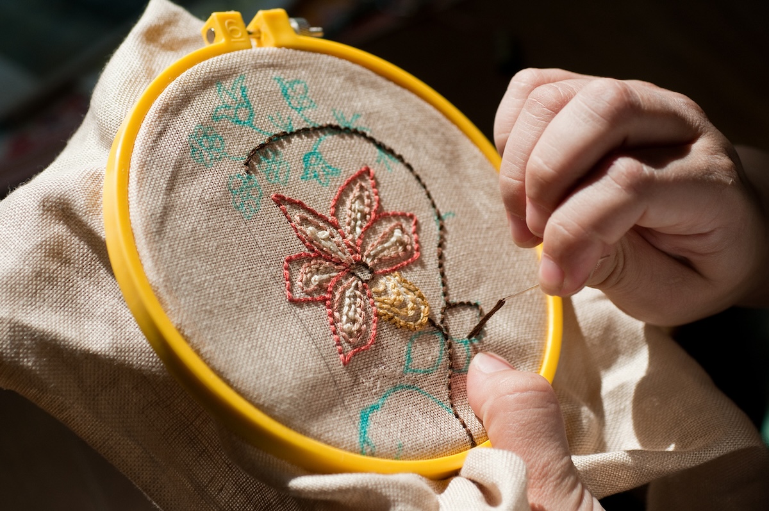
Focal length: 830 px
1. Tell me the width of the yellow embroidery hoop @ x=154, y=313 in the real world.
13.3 cm
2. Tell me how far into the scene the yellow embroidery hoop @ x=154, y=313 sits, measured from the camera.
22.8 cm
